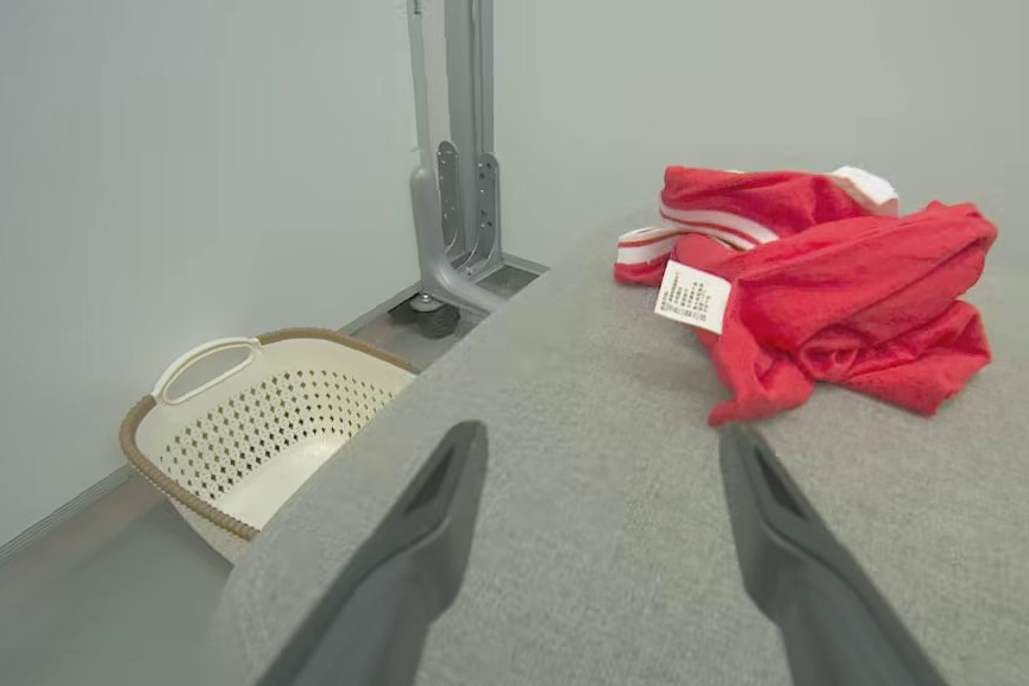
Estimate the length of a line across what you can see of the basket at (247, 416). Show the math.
Real size ≈ 24.9 cm
Endpoints: (168, 497), (332, 331)
Apparent size = √((332 - 168)² + (497 - 331)²) = 233 px
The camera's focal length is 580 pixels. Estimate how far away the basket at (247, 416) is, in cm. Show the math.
Depth = focal length · real size / apparent size = 580 · 24.9 / 233 = 62.0 cm
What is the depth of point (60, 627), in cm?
53.1
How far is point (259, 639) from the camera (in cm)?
20.9
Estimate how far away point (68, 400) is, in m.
0.500
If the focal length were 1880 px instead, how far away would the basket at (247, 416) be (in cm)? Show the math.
Depth = focal length · real size / apparent size = 1880 · 24.9 / 233 = 200.9 cm
